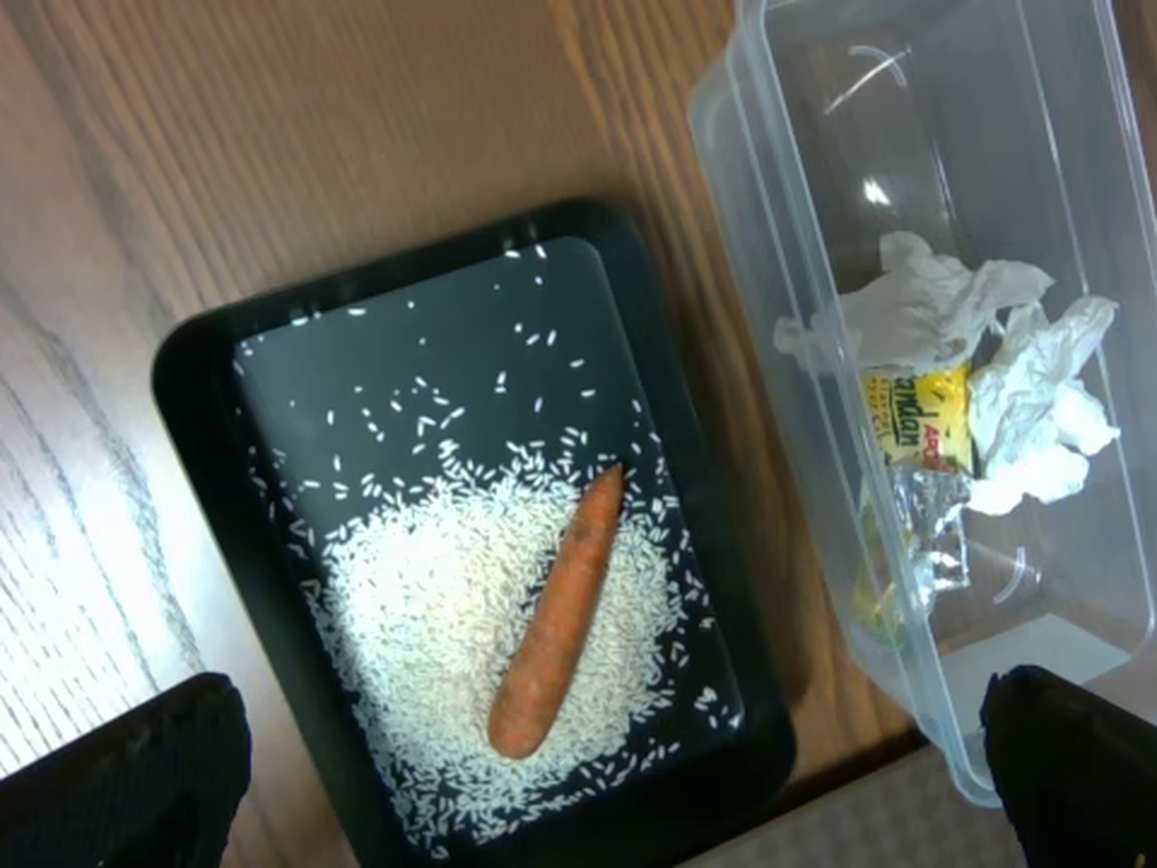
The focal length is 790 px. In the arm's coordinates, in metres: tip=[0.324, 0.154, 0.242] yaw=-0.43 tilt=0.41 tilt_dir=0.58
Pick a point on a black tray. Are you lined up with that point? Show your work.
Black tray: at (275, 360)
Spot straight below the gripper: (475, 448)
Error right in the picture ≈ -0.080 m
Error up in the picture ≈ 0.037 m
Picture right, in the arm's axes = (cos(yaw), sin(yaw)) = (cos(-0.43), sin(-0.43)) = (0.909, -0.417)
Picture up, in the arm's axes = (-sin(yaw), cos(yaw)) = (0.417, 0.909)
Move = error right · picture right + error up · picture up = -0.080 · (0.909, -0.417) + 0.037 · (0.417, 0.909) = (-0.057, 0.067) m
Goal = tip + move = (0.324, 0.154) + (-0.057, 0.067) = (0.267, 0.221) m
Length of the move = √((-0.057)² + 0.067²) = 0.088 m
Lined up (within 0.02 m)? 0.088 ≥ 0.02, so no
